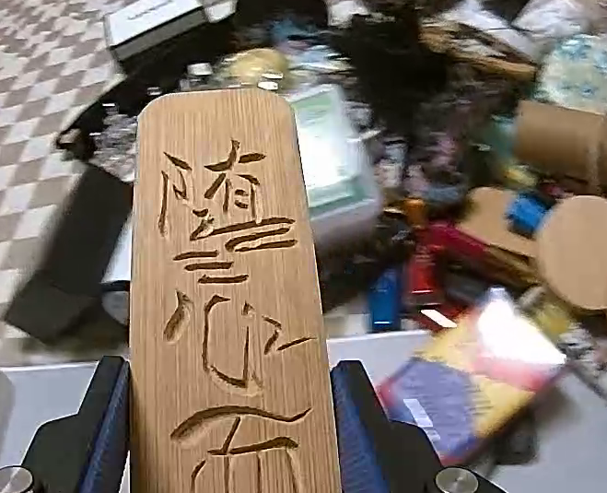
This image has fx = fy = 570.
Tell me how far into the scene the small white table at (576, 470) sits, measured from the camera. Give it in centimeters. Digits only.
25.5
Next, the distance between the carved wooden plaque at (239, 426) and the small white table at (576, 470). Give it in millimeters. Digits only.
229
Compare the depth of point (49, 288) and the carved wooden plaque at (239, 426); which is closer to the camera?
carved wooden plaque at (239, 426)
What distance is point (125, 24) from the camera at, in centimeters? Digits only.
59.1
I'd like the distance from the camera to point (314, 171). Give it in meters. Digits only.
0.324
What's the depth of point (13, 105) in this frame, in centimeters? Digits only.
63.5
